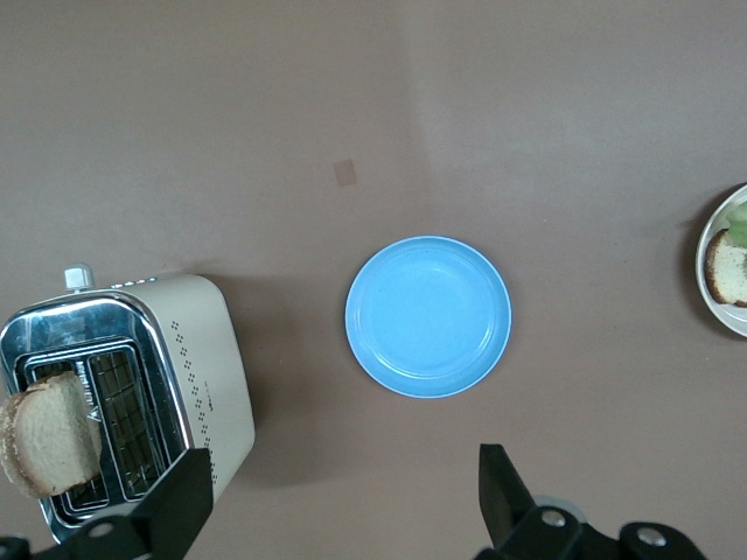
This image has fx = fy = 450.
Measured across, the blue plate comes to 198 mm.
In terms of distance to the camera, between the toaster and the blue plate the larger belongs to the blue plate.
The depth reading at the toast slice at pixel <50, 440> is 386 mm.
